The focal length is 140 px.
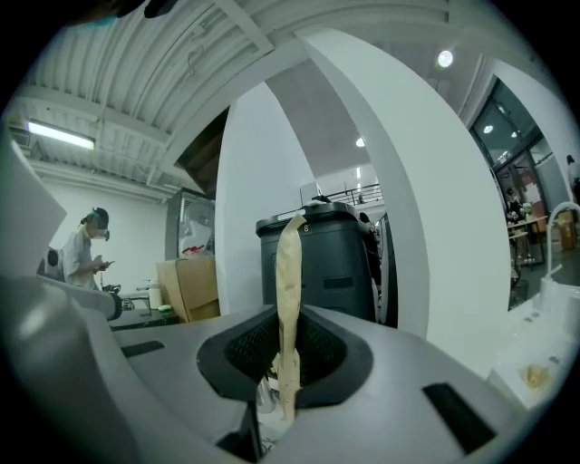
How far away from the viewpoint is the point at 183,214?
4.081ft

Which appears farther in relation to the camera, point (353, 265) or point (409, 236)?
point (353, 265)

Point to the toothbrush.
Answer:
[288, 299]

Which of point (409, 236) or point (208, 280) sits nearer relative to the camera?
point (409, 236)

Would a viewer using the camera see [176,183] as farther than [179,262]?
Yes

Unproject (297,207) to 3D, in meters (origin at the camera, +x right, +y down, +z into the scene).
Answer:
(0.099, -0.358, 1.809)

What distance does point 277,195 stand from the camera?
1353 mm

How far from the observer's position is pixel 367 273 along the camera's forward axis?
1.728ft

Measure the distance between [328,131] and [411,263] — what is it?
533.0 centimetres

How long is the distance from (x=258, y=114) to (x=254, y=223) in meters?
1.333

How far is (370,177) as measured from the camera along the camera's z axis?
5.056 metres

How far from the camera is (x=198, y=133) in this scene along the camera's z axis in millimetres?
1232

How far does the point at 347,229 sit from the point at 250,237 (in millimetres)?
623

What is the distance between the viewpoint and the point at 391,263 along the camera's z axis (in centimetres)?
69.5

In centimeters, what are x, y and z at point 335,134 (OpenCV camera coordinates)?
(160.0, -353.3, 405.7)

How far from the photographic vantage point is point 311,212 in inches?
20.93

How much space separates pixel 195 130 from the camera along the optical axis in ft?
3.836

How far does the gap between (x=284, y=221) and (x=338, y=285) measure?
1.142 ft
